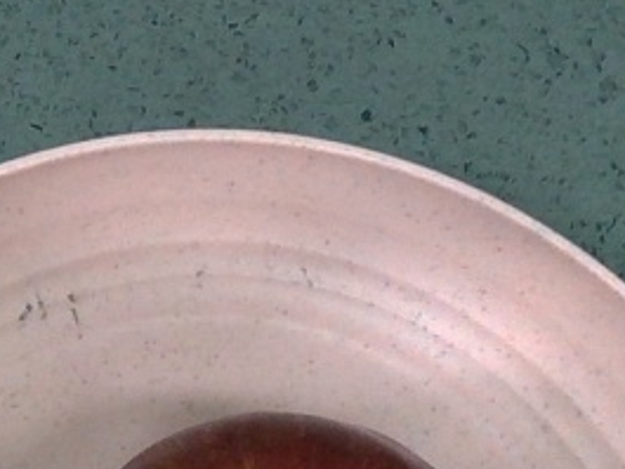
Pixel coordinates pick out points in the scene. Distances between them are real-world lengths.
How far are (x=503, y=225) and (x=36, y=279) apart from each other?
0.09 m

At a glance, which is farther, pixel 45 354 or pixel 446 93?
pixel 446 93

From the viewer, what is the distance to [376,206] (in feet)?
0.63

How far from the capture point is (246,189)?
190mm

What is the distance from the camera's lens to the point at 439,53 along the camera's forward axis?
0.800 feet

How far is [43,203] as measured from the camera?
0.18 m

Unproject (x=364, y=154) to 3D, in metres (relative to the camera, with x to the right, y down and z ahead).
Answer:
(0.010, -0.016, 0.189)

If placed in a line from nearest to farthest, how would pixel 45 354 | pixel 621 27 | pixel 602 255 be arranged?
pixel 45 354, pixel 602 255, pixel 621 27

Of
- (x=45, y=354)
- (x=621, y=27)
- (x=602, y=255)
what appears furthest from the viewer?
(x=621, y=27)

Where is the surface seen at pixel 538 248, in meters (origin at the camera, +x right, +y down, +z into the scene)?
(0.044, 0.003, 0.190)

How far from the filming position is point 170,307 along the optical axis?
0.622ft

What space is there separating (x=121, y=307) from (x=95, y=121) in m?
0.05

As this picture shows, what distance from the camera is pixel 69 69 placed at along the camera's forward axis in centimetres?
22.2

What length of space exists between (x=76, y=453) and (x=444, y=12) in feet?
0.48

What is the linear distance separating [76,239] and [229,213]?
3.1 centimetres

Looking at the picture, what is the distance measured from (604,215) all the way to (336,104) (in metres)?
0.07

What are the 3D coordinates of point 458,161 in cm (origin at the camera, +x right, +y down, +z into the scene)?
(3.5, -1.7, 23.1)

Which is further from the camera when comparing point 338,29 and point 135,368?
point 338,29

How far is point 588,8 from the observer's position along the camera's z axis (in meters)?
0.26

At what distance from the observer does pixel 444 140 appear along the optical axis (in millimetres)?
233

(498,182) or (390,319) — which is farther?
(498,182)

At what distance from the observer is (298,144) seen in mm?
188

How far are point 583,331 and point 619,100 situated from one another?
8.1 cm
